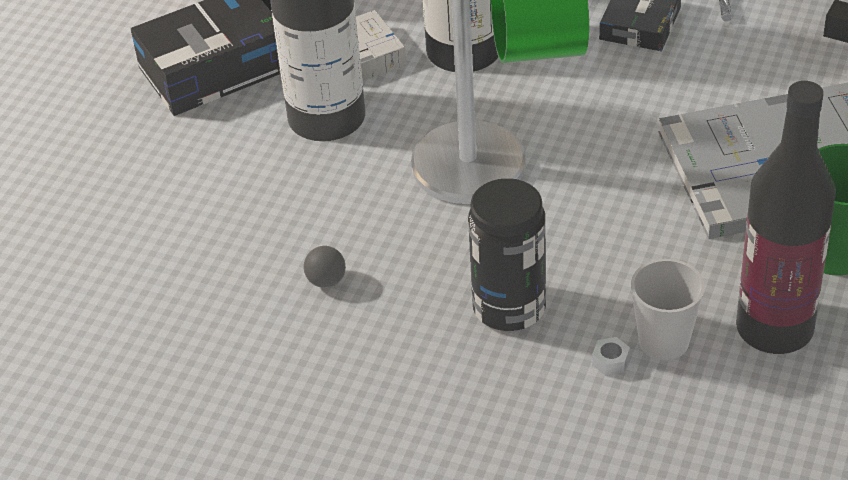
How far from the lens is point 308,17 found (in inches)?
72.55

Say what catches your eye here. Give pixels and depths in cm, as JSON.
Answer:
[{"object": "nut", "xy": [614, 349], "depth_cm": 172.4}, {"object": "jar", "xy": [507, 254], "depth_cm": 167.2}]

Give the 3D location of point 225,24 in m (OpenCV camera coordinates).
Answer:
(-0.226, -0.245, 2.023)

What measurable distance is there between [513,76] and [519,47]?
0.372m

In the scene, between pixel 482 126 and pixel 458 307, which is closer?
pixel 458 307

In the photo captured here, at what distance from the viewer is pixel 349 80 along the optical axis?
1923mm

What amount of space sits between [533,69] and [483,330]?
1.312ft

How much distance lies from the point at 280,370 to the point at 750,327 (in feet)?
1.498

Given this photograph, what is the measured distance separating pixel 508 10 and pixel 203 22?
1.678 ft

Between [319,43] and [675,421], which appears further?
[319,43]

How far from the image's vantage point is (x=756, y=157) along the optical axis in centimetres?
188.3

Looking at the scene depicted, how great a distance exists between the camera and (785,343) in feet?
5.602

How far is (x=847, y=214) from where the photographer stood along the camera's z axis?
5.604 ft

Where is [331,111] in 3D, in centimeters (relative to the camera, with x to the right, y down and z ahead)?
(-10.1, -14.0, 193.7)

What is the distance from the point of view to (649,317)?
1672 millimetres

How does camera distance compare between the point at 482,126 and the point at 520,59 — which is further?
the point at 482,126

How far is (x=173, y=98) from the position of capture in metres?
1.991

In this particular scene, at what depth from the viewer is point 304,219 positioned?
1.882 m
